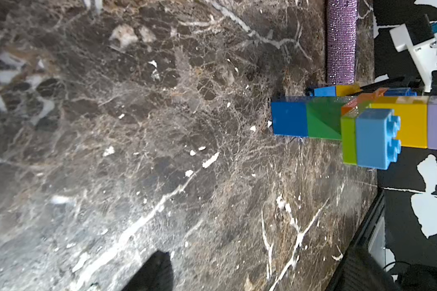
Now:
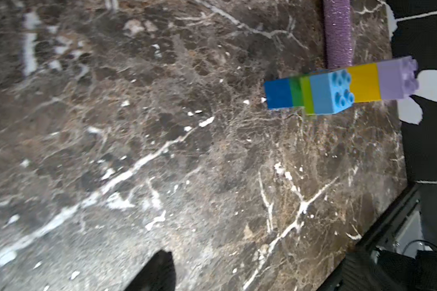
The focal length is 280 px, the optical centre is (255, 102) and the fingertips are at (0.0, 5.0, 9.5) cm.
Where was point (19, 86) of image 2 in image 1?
out of view
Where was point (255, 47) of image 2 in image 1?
[264, 60]
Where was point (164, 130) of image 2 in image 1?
[160, 181]
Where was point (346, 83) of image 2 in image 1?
[395, 129]
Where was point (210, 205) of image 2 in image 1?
[210, 266]
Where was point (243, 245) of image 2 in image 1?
out of view
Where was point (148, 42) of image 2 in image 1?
[143, 58]
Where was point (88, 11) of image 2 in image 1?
[56, 10]
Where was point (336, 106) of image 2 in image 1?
[386, 158]
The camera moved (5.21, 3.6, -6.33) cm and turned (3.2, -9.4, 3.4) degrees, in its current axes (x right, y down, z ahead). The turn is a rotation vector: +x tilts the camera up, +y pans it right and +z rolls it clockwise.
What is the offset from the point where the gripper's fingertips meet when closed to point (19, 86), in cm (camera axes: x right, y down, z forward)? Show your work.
In image 1: out of view, so can't triangulate
Depth by eye ≈ 17.7 cm
Right of the camera = (x − centre x) × depth ÷ focal length = (19 − 255) × 17.7 ÷ 280 = -14.9 cm
Down from the camera = (y − centre y) × depth ÷ focal length = (86 − 102) × 17.7 ÷ 280 = -1.0 cm
Offset = (right, down, depth) − fingertips = (-14.9, -1.0, 17.7) − (0.0, 5.0, 9.5) = (-14.9, -6.0, 8.2) cm
Between the fingers? no
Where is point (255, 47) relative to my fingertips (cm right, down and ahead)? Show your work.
In image 1: (264, 60)
Lens distortion: small
Without the rotation = (264, 60) rotated by (-3.2, 9.4, -3.4) degrees = (308, 73)
Disparity in x = 308 − 255 = 53 px
Pixels from centre = 308 − 255 = 53 px
Depth = (focal length × move right − pixels from centre × move ahead) ÷ disparity = (280 × 5.21 − 53 × (-6.33)) ÷ 53 = (1458.8 − (-335.49)) ÷ 53 = 1794.29 ÷ 53 = 33.9 cm
Right of the camera ≈ 0.0 cm
Down from the camera ≈ -6.2 cm
Offset = (right, down, depth) − fingertips = (0.0, -6.2, 33.9) − (0.0, 5.0, 9.5) = (0.0, -11.2, 24.4) cm
Between the fingers? no
